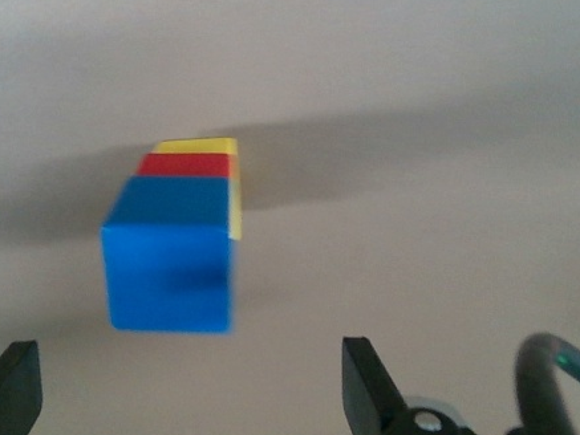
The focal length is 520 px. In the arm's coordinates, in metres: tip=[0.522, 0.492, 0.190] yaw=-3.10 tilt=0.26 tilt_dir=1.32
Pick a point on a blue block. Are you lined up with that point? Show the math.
Blue block: pixel (166, 243)
Spot straight below the gripper: (202, 285)
Error right in the image ≈ -0.013 m
Error up in the image ≈ 0.017 m
Image right, in the arm's axes = (cos(yaw), sin(yaw)) = (cos(-3.10), sin(-3.10)) = (-0.999, -0.042)
Image up, in the arm's axes = (-sin(yaw), cos(yaw)) = (0.042, -0.999)
Move = error right * image right + error up * image up = -0.013 * (-0.999, -0.042) + 0.017 * (0.042, -0.999) = (0.014, -0.016) m
Target = tip + move = (0.522, 0.492) + (0.014, -0.016) = (0.536, 0.476) m
Distance to move = sqrt(0.014^2 + (-0.016)^2) = 0.021 m
Lined up (within 0.02 m)? 0.021 >= 0.02, so no
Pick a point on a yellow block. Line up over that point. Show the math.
Yellow block: pixel (197, 145)
Spot straight below the gripper: (202, 285)
Error right in the image ≈ -0.018 m
Error up in the image ≈ 0.008 m
Image right, in the arm's axes = (cos(yaw), sin(yaw)) = (cos(-3.10), sin(-3.10)) = (-0.999, -0.042)
Image up, in the arm's axes = (-sin(yaw), cos(yaw)) = (0.042, -0.999)
Move = error right * image right + error up * image up = -0.018 * (-0.999, -0.042) + 0.008 * (0.042, -0.999) = (0.018, -0.007) m
Target = tip + move = (0.522, 0.492) + (0.018, -0.007) = (0.540, 0.485) m
Distance to move = sqrt(0.018^2 + (-0.007)^2) = 0.019 m
Lined up already (within 0.02 m)? 0.019 < 0.02, so yes
